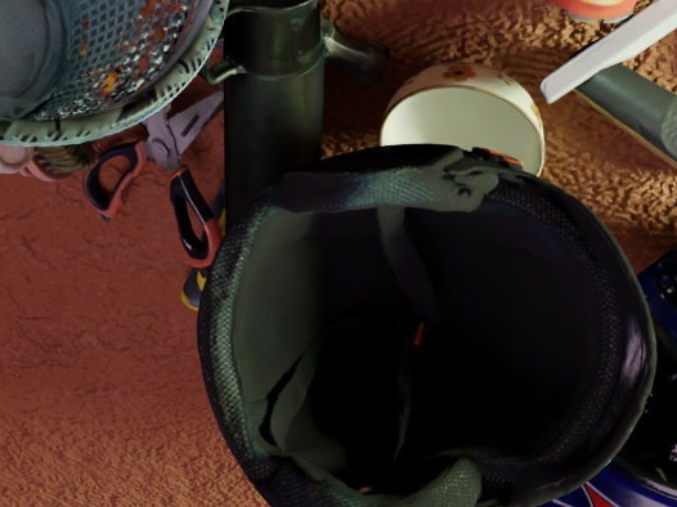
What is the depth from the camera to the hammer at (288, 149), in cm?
89.6
